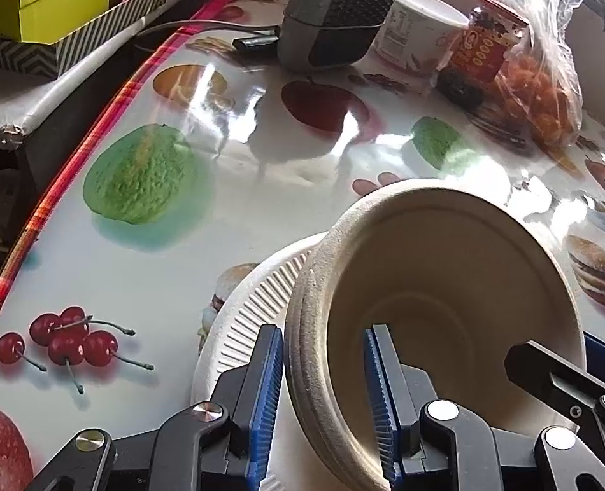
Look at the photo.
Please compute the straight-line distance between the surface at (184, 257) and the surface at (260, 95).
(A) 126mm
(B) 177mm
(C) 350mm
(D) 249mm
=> B
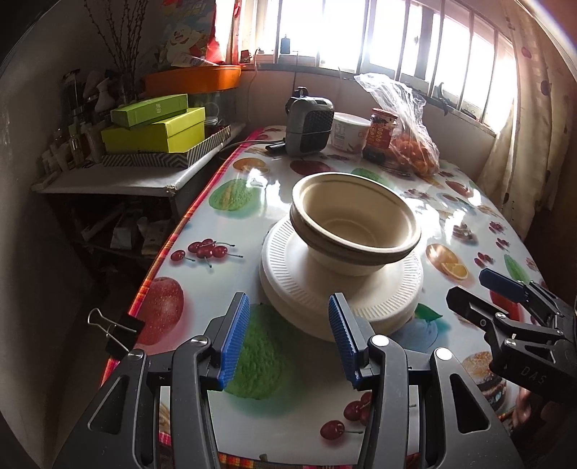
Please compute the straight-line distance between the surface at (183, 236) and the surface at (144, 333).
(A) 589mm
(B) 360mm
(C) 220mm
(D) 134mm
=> D
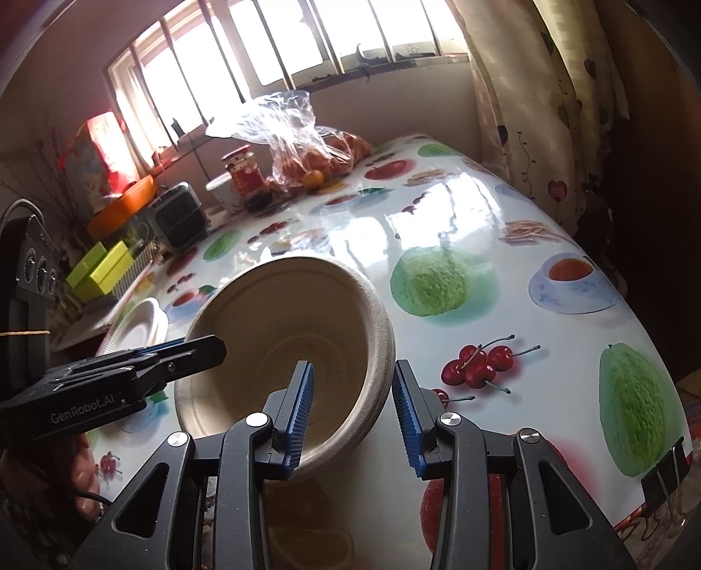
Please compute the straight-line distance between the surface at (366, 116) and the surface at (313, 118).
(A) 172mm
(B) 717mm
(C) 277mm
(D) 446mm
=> A
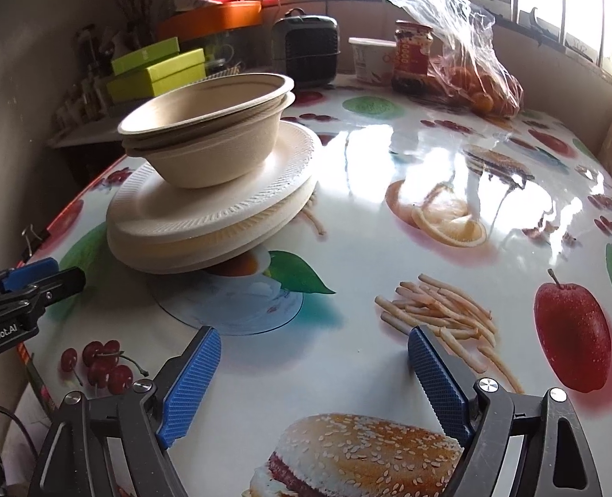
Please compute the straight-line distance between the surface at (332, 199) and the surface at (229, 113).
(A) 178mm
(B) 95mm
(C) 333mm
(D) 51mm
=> B
